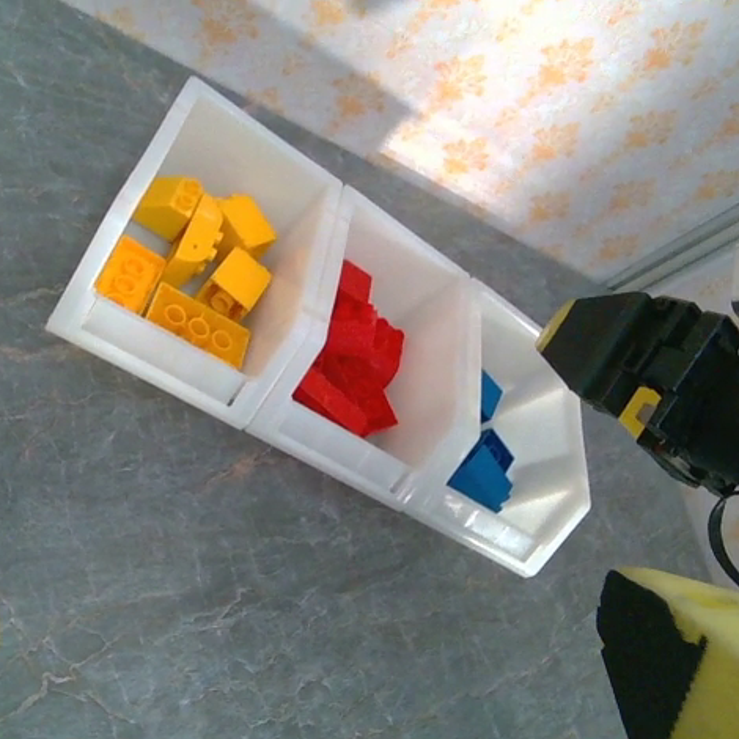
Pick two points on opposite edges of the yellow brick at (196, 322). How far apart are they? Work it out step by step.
Actual size ≈ 6.3 cm
Edges: (153, 299), (245, 350)
Apparent size = √((245 − 153)² + (350 − 299)²) = 105 px
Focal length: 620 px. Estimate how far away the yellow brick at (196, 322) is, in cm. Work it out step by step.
Distance from the camera = focal length × actual size / apparent size = 620 × 6.3 / 105 = 37.2 cm
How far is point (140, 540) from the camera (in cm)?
32.0
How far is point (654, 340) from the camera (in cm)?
29.5
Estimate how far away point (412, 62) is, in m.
0.555
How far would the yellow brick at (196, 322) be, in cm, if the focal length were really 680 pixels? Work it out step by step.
Distance from the camera = focal length × actual size / apparent size = 680 × 6.3 / 105 = 40.8 cm
